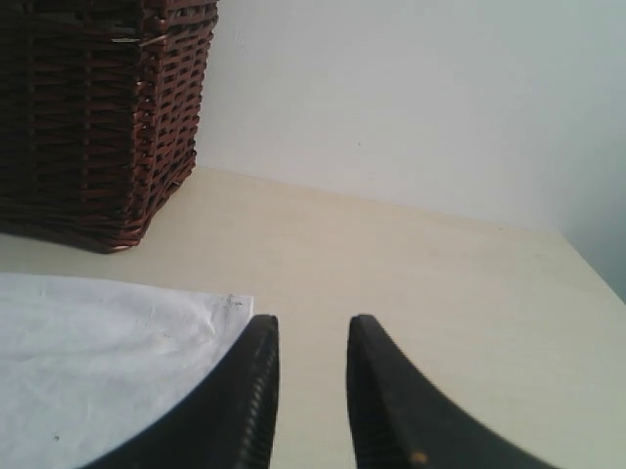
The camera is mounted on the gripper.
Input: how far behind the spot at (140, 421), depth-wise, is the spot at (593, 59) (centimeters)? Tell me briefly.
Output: Something like 30.2 centimeters.
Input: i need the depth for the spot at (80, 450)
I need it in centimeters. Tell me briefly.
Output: About 26.9 centimeters.
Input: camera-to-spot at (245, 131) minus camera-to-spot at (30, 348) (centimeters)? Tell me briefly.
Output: 33.3 centimeters, approximately.
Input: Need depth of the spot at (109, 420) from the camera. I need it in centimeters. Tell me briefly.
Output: Roughly 29.0 centimeters from the viewpoint.
